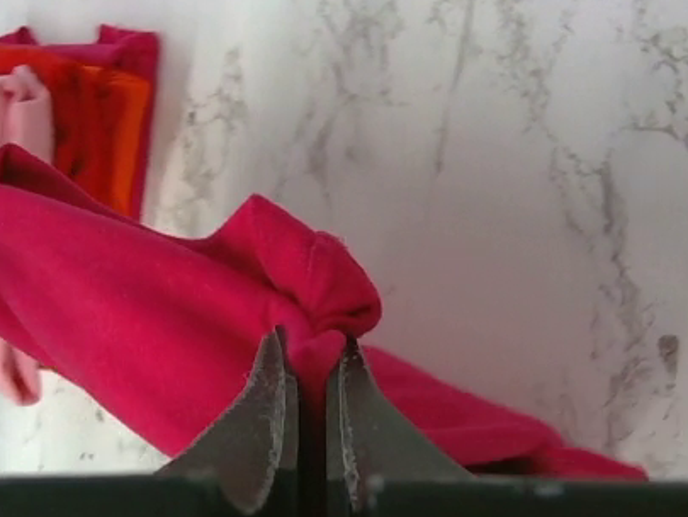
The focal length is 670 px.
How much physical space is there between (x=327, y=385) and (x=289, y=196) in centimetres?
25.4

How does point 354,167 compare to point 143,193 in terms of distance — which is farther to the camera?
point 143,193

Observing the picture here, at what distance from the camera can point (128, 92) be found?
0.406 m

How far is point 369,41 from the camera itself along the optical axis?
1.069 feet

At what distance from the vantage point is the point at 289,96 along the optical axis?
1.178ft

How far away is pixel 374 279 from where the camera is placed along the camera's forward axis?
322 mm

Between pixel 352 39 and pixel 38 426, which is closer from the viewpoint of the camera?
pixel 352 39

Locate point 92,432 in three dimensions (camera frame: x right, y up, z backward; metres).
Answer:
(-0.185, -0.128, -0.483)

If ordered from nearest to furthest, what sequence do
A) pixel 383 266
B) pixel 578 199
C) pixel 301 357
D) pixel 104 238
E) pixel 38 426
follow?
pixel 301 357
pixel 104 238
pixel 578 199
pixel 383 266
pixel 38 426

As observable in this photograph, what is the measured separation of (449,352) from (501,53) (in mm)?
130

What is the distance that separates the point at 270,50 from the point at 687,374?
0.860ft

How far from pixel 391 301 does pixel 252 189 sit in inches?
4.45

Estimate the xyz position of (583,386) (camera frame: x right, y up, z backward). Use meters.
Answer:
(0.092, -0.050, -0.258)

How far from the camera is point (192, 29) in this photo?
414mm

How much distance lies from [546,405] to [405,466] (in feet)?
0.673

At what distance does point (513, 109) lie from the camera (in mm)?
278

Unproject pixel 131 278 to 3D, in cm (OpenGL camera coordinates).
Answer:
(-5.7, -0.5, -17.6)

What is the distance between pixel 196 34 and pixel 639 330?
30.9 cm

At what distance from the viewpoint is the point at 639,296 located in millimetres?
246

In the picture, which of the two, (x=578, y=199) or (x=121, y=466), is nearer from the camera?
(x=578, y=199)

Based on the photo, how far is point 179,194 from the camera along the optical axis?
1.375 feet

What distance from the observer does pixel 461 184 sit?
29.3 cm

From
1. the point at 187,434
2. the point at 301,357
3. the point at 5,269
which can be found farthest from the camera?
the point at 5,269
